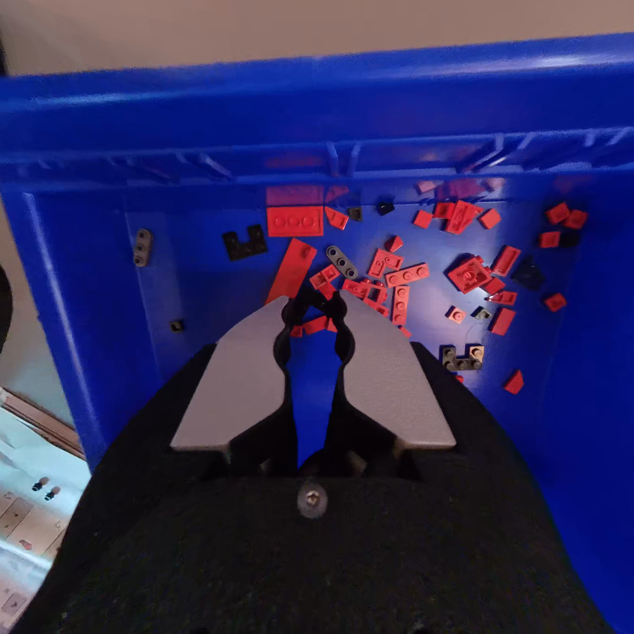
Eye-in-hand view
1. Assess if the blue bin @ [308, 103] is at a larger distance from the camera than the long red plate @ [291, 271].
No.
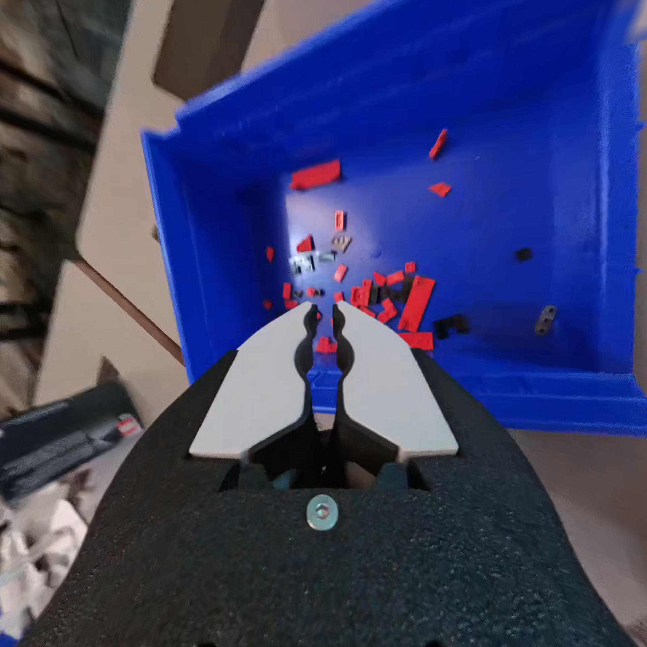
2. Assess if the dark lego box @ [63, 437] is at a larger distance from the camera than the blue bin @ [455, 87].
Yes.
